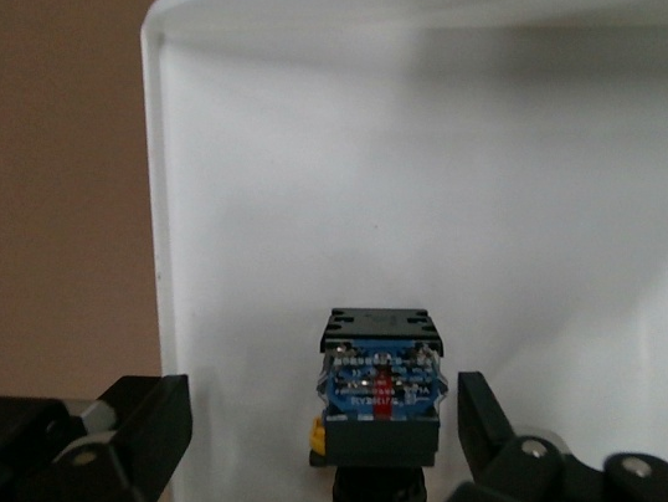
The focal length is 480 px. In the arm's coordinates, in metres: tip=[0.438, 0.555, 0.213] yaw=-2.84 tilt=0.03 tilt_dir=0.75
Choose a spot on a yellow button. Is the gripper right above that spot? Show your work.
Yellow button: at (318, 436)
Where the gripper would land: (323, 384)
Error right in the image ≈ -0.002 m
Error up in the image ≈ -0.012 m
Image right, in the arm's axes = (cos(yaw), sin(yaw)) = (cos(-2.84), sin(-2.84)) = (-0.955, -0.297)
Image up, in the arm's axes = (-sin(yaw), cos(yaw)) = (0.297, -0.955)
Move = error right × image right + error up × image up = -0.002 × (-0.955, -0.297) + (-0.012) × (0.297, -0.955) = (-0.002, 0.012) m
Target = tip + move = (0.438, 0.555) + (-0.002, 0.012) = (0.436, 0.567) m
Distance to move = √((-0.002)² + 0.012²) = 0.012 m
Lined up (within 0.02 m)? 0.012 < 0.02, so yes
